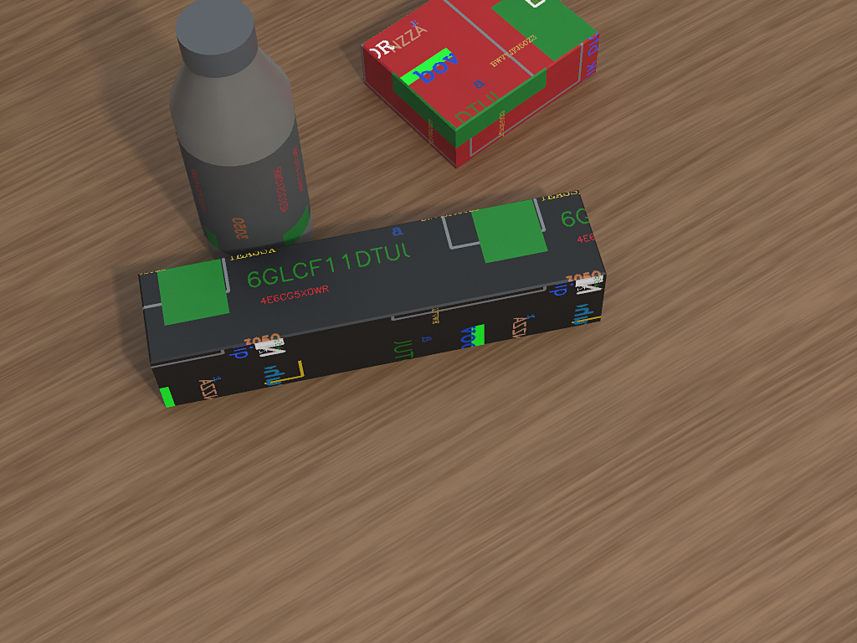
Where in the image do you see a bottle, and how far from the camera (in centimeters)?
(238, 133), 59.2 centimeters

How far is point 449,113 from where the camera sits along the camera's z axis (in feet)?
2.246

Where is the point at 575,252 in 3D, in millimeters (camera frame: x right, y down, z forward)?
(62, -29, 631)

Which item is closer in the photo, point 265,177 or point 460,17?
point 265,177

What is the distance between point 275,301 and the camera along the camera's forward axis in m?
0.623

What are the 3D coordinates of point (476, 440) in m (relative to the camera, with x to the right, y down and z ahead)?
(0.020, 0.050, 0.630)

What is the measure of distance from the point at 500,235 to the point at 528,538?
5.06 inches

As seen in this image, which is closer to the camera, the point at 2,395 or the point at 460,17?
the point at 2,395

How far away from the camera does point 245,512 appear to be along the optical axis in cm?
61.6

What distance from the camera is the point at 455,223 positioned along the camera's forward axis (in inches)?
25.23

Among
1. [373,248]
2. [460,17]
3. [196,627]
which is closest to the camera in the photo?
[196,627]

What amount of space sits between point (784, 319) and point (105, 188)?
1.043 feet

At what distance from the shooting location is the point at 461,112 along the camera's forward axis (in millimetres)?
685

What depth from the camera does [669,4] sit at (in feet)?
2.477

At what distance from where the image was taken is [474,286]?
0.624 meters

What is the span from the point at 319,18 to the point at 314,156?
8.8 centimetres

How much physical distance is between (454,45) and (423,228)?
0.371ft

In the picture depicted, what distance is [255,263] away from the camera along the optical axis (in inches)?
24.92
